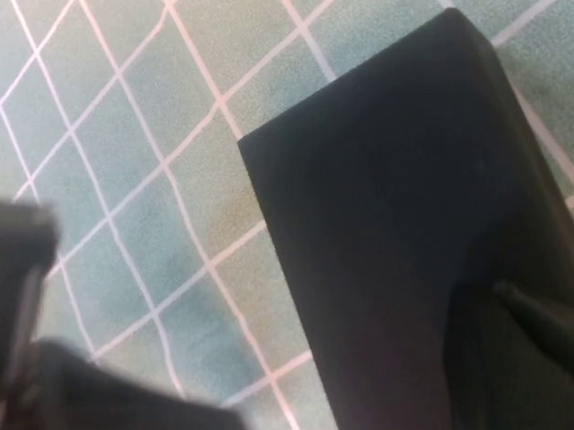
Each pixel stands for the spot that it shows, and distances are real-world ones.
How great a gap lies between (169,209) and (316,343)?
0.356ft

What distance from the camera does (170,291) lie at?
230 millimetres

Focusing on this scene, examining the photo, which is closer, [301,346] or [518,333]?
[518,333]

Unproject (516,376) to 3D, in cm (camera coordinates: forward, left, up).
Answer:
(6.4, -2.6, -1.9)

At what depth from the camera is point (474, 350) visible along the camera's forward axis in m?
0.100

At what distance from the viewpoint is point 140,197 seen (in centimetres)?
24.3

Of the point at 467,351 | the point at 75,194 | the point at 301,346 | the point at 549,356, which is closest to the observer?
the point at 549,356

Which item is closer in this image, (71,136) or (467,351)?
(467,351)

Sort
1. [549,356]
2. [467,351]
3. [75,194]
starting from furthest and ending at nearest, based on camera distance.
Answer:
[75,194]
[467,351]
[549,356]

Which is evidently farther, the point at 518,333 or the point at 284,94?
the point at 284,94

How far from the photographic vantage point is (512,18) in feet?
0.545

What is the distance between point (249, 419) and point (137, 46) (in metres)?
0.165

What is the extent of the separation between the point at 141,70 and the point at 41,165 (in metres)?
0.082

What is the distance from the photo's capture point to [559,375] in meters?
0.064

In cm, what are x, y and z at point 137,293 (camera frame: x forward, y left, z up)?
(24.2, 6.5, -3.4)

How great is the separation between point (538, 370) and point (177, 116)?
7.60 inches

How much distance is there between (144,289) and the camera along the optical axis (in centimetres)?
23.9

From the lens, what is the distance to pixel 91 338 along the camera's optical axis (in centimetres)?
25.7

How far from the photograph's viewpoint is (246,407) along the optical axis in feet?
0.678

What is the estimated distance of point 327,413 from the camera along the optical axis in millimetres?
189

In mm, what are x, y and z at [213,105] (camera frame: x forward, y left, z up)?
(224, 29, 44)

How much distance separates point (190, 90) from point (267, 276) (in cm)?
8.5

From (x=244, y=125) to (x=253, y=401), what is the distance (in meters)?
0.104
